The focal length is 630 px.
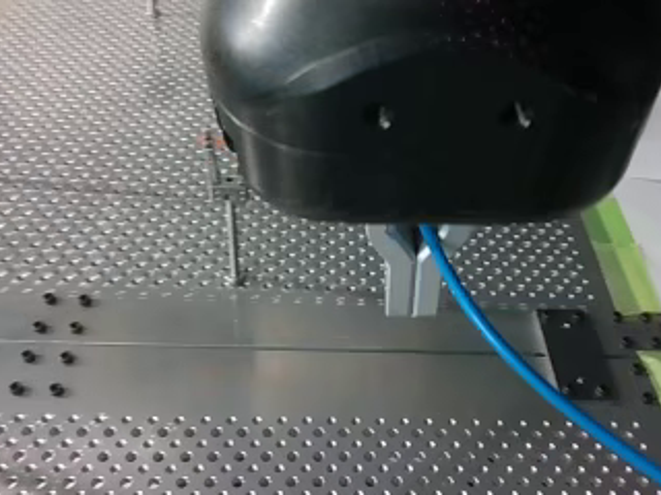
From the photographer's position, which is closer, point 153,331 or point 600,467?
point 600,467

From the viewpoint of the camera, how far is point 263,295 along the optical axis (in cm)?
59.0

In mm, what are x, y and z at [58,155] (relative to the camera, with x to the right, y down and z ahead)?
(-292, -99, 699)

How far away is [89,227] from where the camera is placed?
632 millimetres

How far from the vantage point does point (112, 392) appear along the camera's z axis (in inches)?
20.20

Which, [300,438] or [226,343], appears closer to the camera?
[300,438]

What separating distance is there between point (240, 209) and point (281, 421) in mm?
244

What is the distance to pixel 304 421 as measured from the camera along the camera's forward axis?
51.0cm

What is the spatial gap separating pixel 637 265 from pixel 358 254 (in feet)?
0.976

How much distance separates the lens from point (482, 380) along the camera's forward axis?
543 mm

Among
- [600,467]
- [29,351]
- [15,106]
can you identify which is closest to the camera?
[600,467]

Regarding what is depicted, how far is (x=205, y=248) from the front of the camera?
624 millimetres

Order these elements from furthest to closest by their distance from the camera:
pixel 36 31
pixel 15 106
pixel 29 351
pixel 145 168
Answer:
pixel 36 31, pixel 15 106, pixel 145 168, pixel 29 351

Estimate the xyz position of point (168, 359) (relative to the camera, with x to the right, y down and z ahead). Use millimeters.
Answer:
(-137, 95, 538)

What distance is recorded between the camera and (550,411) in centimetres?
52.7

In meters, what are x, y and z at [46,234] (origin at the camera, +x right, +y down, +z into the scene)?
(-0.273, -0.013, 0.622)

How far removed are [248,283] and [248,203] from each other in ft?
0.358

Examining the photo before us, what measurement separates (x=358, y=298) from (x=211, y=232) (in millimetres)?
164

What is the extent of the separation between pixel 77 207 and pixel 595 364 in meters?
0.524

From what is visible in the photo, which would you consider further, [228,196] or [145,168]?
[145,168]

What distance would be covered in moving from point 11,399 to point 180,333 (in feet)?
0.448

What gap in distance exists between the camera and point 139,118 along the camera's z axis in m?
0.754

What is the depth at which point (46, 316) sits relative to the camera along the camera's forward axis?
1.830 feet
